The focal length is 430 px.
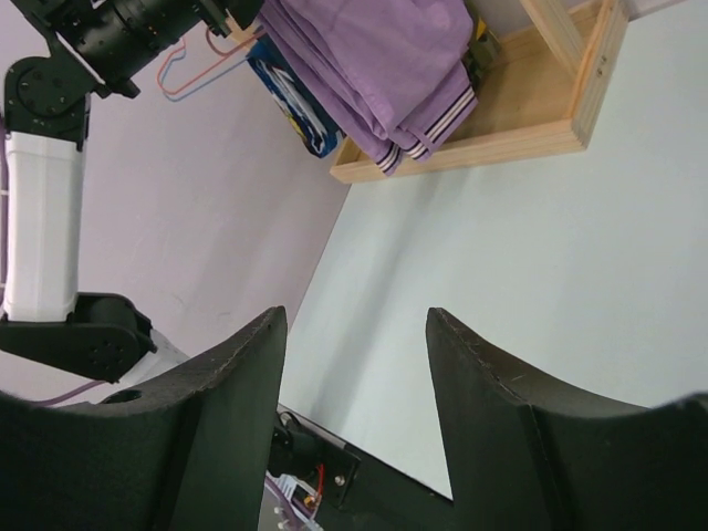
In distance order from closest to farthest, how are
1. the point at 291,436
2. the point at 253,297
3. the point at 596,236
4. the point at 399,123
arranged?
the point at 596,236, the point at 399,123, the point at 291,436, the point at 253,297

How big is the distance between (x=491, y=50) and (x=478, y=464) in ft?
2.546

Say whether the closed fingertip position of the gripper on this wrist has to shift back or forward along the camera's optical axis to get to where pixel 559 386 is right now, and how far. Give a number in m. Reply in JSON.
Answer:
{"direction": "back", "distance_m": 0.068}

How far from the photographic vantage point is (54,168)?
0.388m

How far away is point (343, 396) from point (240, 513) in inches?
24.40

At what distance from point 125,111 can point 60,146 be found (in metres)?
0.455

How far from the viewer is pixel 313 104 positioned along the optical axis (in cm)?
74.8

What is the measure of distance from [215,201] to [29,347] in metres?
0.513

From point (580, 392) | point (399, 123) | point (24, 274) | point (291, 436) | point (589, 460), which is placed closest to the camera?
point (589, 460)

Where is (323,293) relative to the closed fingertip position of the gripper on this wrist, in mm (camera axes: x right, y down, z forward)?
(-70, 35, 723)

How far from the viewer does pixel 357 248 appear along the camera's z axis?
85.5 centimetres

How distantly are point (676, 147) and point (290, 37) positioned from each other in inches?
18.12

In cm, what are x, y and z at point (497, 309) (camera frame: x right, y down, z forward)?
(18.0, 5.3, 56.3)

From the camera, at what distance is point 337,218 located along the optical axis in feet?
3.421

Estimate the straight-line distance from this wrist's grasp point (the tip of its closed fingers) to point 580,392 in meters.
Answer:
0.083

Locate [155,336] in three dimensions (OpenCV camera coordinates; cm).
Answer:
(-24.1, 8.1, 50.9)

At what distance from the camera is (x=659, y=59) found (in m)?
0.559

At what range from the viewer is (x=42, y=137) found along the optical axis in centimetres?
37.4

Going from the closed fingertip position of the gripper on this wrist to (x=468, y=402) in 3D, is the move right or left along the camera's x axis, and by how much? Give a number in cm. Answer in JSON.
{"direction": "right", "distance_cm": 2.5}

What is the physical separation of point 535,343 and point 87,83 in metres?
0.523

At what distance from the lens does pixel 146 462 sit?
5.5cm

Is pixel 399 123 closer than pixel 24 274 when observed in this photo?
No

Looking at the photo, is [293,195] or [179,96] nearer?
[179,96]

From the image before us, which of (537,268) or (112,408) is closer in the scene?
(112,408)

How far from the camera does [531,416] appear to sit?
6.0 cm

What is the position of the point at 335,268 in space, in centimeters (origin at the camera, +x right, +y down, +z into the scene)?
(-4.7, 0.0, 87.9)

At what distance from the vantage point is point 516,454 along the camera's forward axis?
0.213 ft
